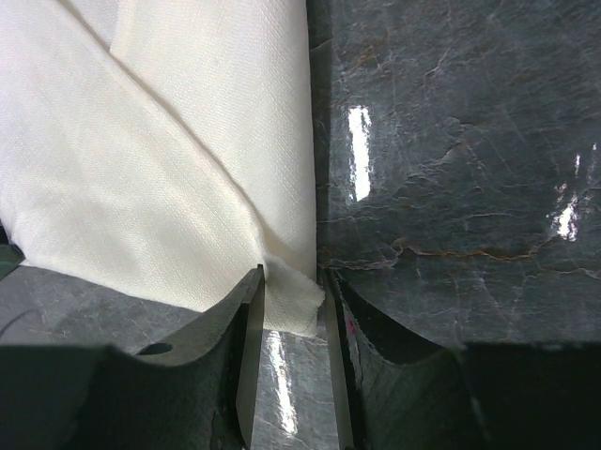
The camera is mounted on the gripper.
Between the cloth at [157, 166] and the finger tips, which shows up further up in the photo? the cloth at [157, 166]
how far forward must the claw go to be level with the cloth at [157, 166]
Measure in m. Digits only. 0.050
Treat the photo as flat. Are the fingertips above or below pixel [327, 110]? below
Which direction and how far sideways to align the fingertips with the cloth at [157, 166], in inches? left by 2.5
